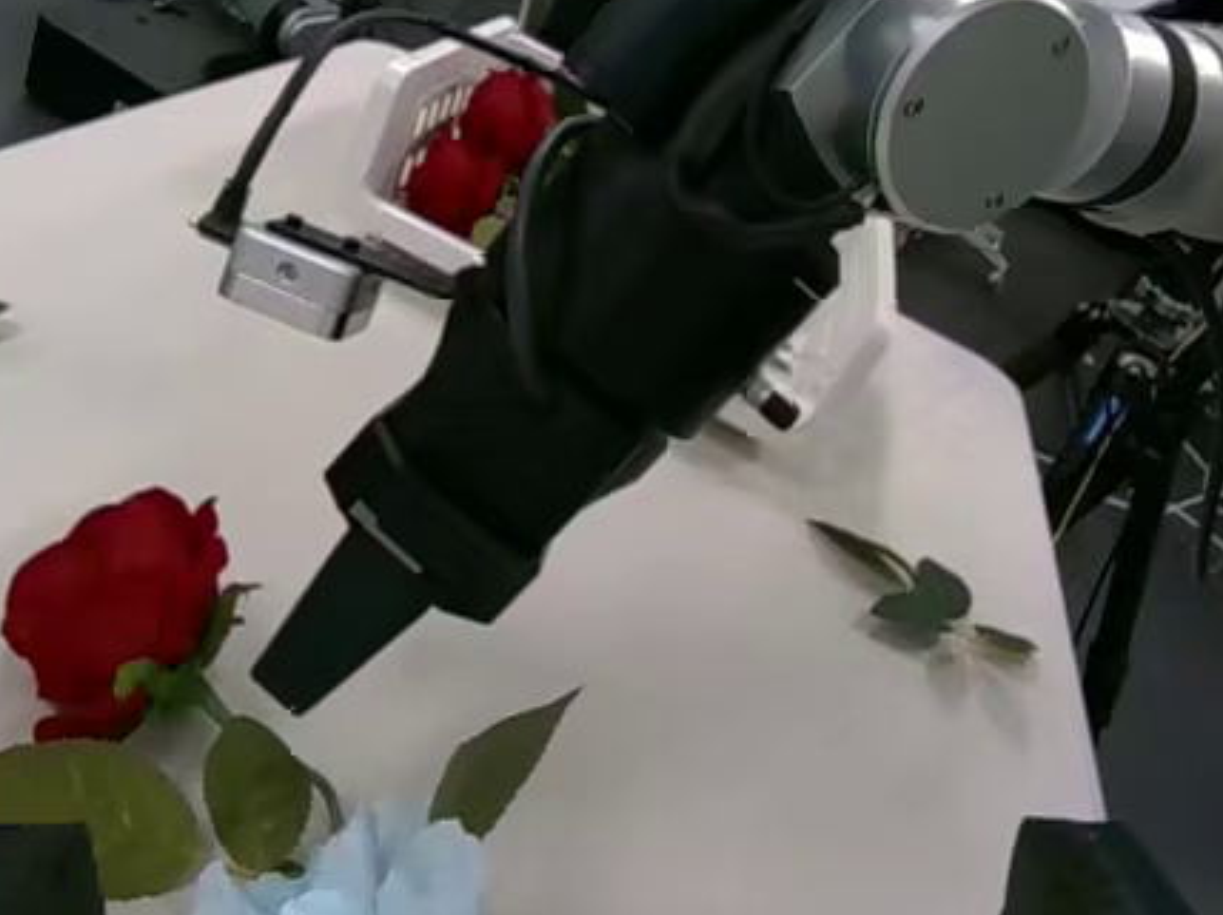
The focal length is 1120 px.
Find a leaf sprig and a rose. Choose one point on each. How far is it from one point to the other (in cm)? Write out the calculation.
Leaf sprig: pixel (927, 600), depth ~ 66.4 cm
Rose: pixel (152, 574), depth ~ 36.8 cm
Gap across the image ~ 36.5 cm
Depth gap = 66.4 - 36.8 = 29.6 cm
Distance = sqrt(gap across the image**2 + depth gap**2) = sqrt(36.5**2 + 29.6**2) = 47.0 cm
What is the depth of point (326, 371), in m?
0.63
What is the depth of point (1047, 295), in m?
4.29
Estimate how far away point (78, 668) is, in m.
0.35
